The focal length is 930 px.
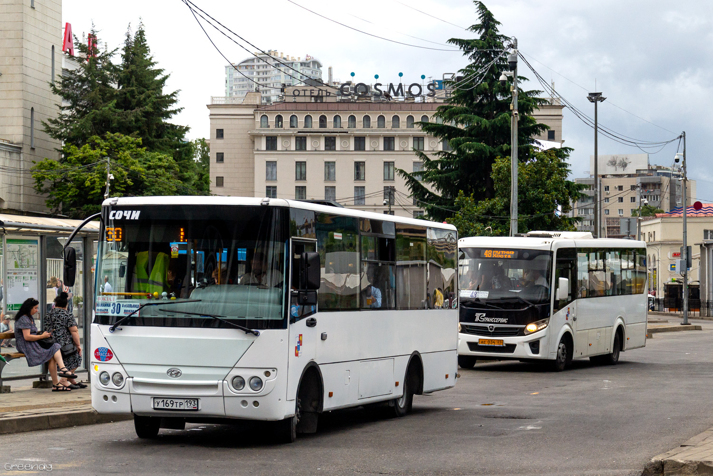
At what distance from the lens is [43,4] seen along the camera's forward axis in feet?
224

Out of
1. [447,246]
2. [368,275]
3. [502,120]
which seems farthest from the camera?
[502,120]

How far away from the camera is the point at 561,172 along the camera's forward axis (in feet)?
125

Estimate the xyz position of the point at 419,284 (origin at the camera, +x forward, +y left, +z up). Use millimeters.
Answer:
(14070, -942, -698)

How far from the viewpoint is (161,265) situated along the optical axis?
10.1 metres

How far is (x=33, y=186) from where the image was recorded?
68312mm

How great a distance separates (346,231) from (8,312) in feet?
21.2

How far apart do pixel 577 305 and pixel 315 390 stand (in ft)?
42.6

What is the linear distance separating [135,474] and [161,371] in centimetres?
162

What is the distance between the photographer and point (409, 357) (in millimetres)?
13688

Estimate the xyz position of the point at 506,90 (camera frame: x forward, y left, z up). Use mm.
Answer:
(46094, -7425, 7260)

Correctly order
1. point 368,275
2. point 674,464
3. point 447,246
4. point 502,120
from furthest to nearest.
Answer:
point 502,120 > point 447,246 > point 368,275 > point 674,464

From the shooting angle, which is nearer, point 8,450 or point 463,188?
point 8,450

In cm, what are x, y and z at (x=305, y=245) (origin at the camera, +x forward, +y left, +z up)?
(1061, 58, -9)

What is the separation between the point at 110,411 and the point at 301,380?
2082 millimetres

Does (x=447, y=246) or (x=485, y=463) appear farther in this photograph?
(x=447, y=246)

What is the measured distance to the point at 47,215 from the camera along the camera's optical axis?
2642 centimetres

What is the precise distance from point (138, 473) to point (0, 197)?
62.5 meters

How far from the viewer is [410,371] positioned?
553 inches

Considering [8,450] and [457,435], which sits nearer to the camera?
[8,450]

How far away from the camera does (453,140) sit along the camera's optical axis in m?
46.3

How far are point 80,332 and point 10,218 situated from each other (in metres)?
4.85

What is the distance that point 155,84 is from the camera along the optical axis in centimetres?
7212
